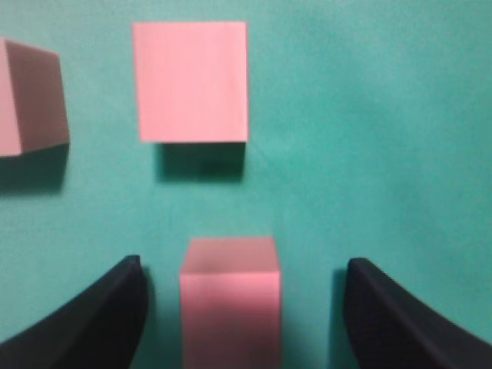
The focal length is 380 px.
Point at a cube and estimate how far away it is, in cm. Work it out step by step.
Position in the image: (229, 295)
Edges: (180, 303), (280, 303)
Size in the image = 280 - 180 = 100 px
Actual size: about 2.8 cm
Distance from the camera = focal length * actual size / size in the image = 380 * 2.8 / 100 = 10.6 cm
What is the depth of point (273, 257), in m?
0.114
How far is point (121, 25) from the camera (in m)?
0.119
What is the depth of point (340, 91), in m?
0.123
